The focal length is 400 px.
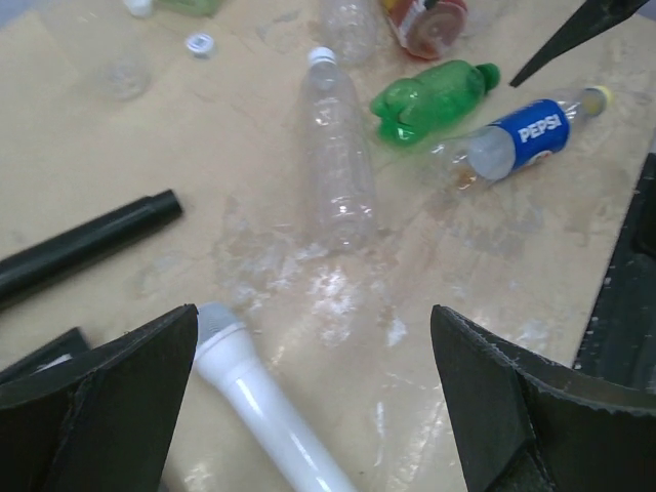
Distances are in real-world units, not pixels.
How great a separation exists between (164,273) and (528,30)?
522 mm

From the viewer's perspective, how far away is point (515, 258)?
37.1cm

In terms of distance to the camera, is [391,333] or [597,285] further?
[597,285]

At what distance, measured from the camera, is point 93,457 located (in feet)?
0.276

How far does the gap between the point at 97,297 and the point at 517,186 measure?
0.406m

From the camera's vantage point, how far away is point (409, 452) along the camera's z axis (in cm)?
29.9

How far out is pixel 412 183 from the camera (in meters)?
0.398

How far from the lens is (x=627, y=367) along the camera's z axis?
1.078 feet

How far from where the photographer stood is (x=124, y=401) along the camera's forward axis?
96 mm

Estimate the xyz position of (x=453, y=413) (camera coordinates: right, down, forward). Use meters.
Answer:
(0.036, 0.050, 0.121)

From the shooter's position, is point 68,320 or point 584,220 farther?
point 584,220

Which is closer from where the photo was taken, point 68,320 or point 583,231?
point 68,320

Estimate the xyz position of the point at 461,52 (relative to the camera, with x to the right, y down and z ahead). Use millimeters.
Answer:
(154, -238, 480)

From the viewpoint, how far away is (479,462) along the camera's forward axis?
0.101 metres

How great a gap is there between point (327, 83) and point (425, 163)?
4.96 inches

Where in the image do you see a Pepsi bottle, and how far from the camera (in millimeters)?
(523, 133), 354 millimeters

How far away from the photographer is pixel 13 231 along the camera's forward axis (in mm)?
356

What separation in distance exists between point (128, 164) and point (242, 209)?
0.126 metres
